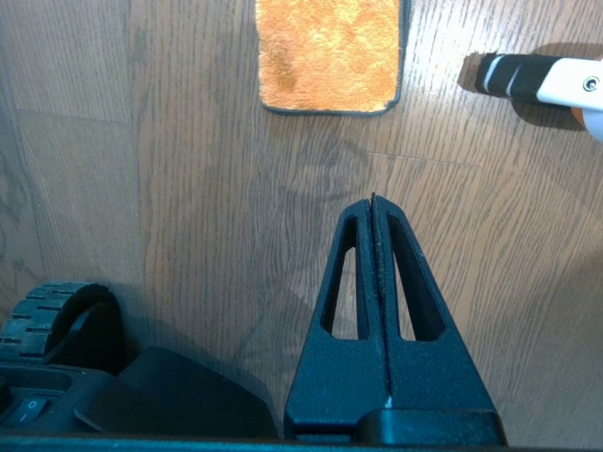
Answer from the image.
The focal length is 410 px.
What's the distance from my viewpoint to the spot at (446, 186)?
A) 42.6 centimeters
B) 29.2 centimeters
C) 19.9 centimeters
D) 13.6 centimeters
A

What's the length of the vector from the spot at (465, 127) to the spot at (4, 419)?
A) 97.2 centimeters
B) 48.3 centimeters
B

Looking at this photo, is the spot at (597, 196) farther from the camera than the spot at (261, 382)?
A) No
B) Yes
A

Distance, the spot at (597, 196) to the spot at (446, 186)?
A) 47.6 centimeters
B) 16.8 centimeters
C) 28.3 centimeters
B

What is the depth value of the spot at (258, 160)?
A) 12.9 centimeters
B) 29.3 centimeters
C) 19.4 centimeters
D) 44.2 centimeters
D

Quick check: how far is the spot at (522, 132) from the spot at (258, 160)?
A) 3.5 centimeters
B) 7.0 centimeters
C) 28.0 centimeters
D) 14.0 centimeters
C

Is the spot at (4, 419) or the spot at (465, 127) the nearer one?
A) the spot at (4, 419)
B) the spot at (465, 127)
A

